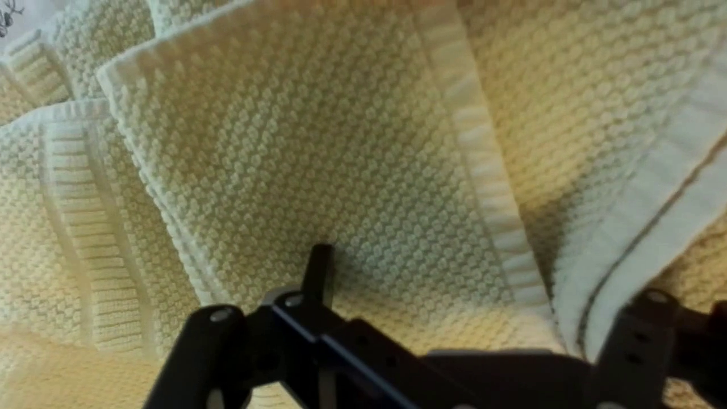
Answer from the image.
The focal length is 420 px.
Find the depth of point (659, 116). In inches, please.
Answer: 4.4 inches.
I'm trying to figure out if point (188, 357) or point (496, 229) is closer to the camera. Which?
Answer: Point (188, 357), it seems.
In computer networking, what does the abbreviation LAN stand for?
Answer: Local area network
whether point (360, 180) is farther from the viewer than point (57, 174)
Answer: No
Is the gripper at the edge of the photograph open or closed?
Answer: The gripper appears to be open, with its two dark fingers set apart from each other.
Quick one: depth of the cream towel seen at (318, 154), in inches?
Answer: Around 5.4 inches.
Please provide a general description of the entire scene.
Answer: The photograph is a close view of cream-coloured fabric with a bumpy woven texture and smooth hemmed edges, lying in overlapping layers and folds. Parts of a black mechanical gripper extend into the view from the bottom edge.
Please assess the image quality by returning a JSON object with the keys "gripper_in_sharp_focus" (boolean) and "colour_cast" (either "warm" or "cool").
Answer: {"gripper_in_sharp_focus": false, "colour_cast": "warm"}
